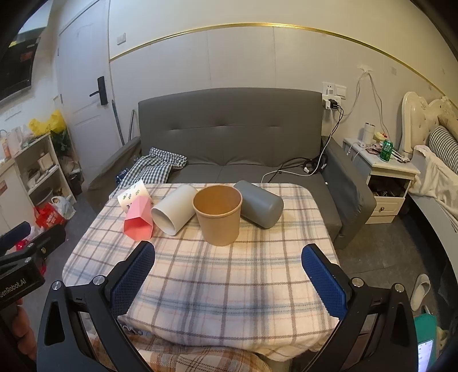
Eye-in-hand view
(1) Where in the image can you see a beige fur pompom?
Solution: beige fur pompom not found
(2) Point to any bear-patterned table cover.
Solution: not found
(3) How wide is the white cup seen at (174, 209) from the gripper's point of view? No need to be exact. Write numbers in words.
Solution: seven centimetres
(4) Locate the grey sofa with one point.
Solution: (235, 137)
